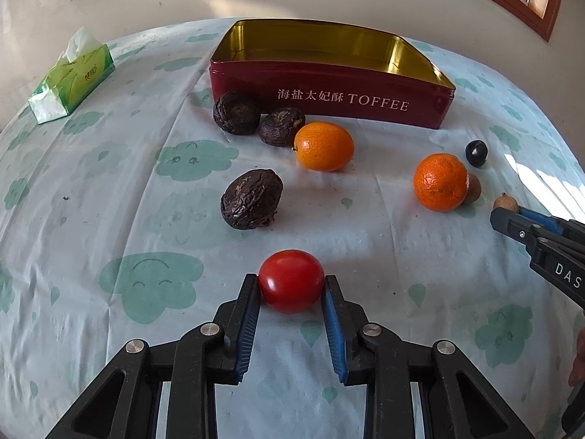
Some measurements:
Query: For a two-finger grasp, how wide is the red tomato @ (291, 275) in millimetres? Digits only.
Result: 29
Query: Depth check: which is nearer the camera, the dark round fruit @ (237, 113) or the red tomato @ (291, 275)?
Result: red tomato
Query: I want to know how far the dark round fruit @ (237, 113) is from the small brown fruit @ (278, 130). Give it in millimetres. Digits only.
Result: 37
